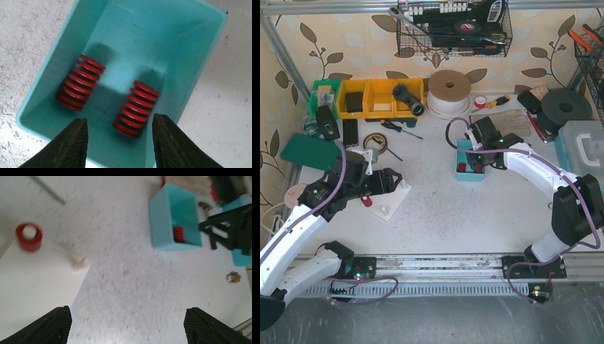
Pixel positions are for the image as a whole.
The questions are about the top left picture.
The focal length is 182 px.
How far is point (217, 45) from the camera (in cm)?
20.5
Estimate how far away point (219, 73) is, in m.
0.203
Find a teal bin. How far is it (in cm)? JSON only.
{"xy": [107, 2], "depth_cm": 19.9}
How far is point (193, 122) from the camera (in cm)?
20.1
